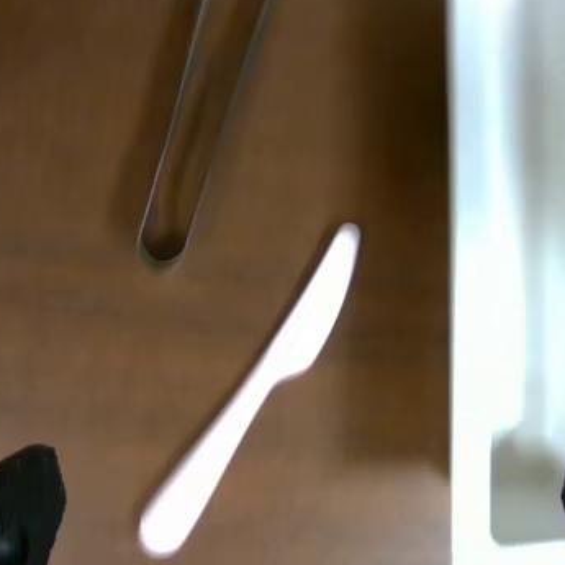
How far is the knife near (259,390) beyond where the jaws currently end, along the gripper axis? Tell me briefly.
About 13.8 cm.
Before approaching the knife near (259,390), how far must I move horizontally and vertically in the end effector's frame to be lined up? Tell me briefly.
You'd move 2.8 cm to the left and 8.8 cm down.
